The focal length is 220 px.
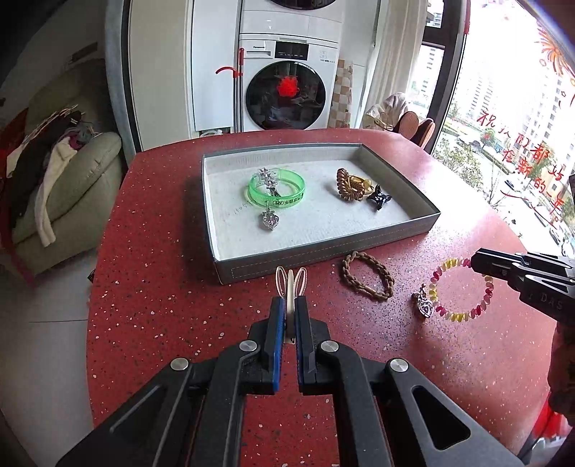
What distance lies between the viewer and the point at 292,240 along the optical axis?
23.7 cm

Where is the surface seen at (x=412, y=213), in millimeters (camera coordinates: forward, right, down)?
(297, 185, -49)

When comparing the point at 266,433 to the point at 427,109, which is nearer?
the point at 266,433

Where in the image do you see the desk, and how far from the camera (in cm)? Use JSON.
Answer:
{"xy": [151, 287], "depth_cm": 18.7}

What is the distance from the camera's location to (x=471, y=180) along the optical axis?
326.6cm

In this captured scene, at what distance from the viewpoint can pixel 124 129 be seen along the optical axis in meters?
0.721

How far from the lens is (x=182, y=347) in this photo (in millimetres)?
154

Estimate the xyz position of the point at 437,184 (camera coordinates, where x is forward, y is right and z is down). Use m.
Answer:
(0.391, 0.320, -0.134)

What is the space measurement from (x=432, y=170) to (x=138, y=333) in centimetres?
61.4

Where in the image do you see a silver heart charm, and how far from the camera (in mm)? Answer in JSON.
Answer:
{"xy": [426, 307], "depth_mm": 190}

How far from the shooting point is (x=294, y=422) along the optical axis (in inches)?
4.87

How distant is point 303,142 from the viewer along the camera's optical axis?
43.8cm

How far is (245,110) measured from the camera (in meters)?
1.102

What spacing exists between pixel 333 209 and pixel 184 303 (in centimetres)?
20.4

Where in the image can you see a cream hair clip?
[291, 283]

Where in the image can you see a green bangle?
(276, 188)

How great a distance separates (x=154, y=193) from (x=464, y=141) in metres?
5.637

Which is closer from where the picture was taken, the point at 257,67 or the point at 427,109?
the point at 257,67

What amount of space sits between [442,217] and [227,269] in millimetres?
343

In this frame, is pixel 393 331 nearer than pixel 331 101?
Yes

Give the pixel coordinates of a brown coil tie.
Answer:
(348, 185)

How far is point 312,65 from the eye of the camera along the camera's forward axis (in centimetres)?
97.6
